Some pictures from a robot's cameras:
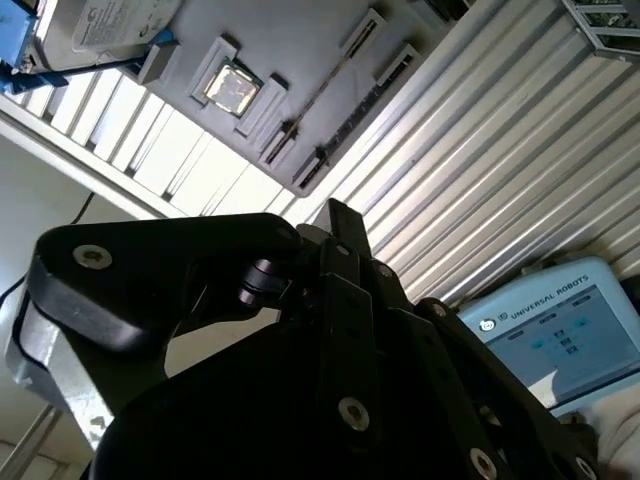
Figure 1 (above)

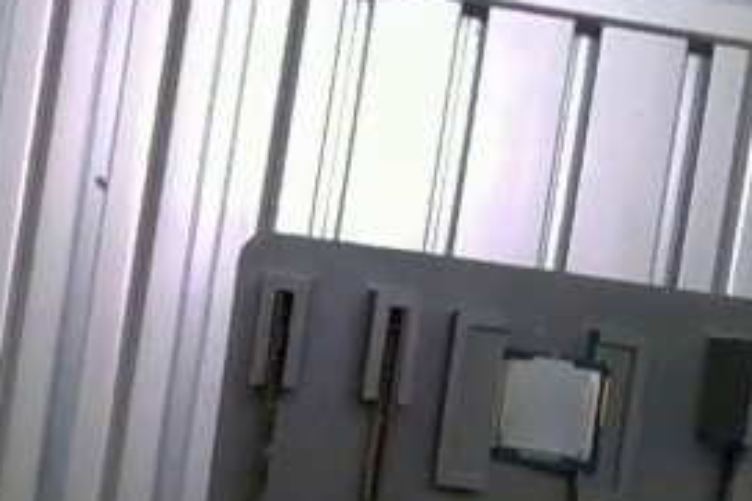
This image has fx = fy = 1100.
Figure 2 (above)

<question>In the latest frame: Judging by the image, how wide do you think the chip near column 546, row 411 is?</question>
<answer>3.1 centimeters</answer>
